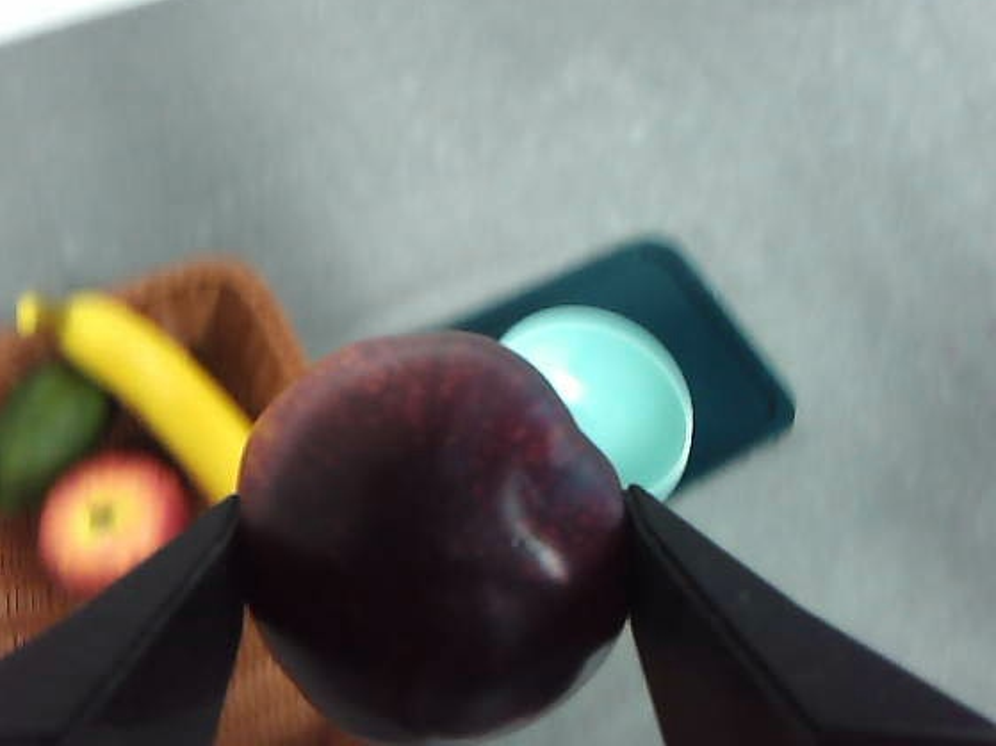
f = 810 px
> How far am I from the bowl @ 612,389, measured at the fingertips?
I'd put it at 38.8 cm.
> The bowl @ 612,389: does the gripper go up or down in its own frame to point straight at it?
It's down in the gripper's frame.
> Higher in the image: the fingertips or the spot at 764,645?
The fingertips are higher in the image.
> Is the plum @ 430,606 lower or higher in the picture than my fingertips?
In the picture, the plum @ 430,606 appears lower than the fingertips.
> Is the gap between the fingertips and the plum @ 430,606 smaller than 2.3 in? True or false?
True.
